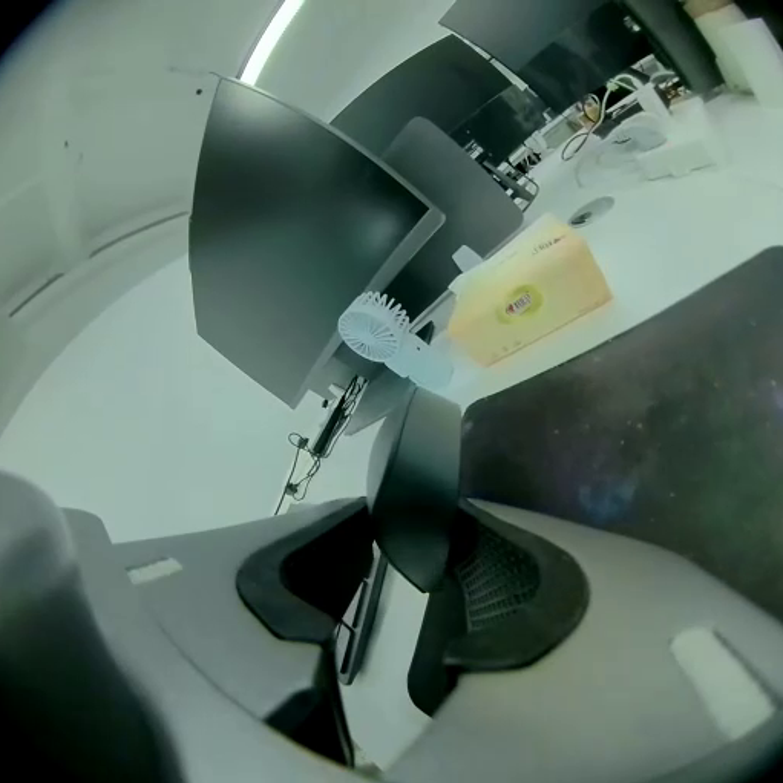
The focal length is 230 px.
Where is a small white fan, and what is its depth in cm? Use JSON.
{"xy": [373, 325], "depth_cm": 21.2}
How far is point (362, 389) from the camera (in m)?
0.564
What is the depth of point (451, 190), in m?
0.284
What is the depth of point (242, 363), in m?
0.463
